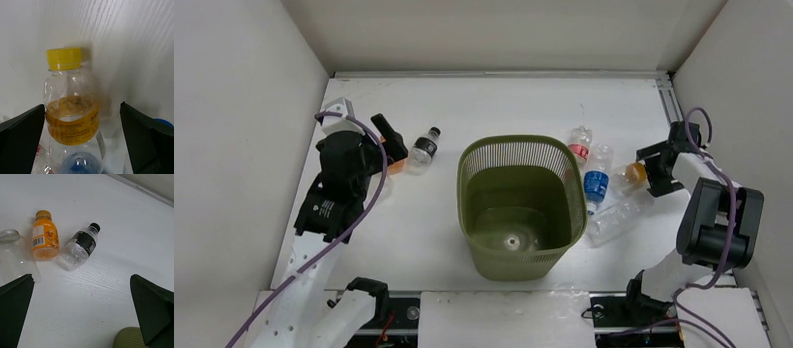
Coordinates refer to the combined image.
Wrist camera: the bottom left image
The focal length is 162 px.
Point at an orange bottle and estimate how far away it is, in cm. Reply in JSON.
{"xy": [45, 235], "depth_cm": 35.7}
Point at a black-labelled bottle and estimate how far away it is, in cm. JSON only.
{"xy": [81, 243], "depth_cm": 38.9}
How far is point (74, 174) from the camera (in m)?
0.514
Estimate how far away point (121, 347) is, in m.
0.367
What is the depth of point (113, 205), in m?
0.535
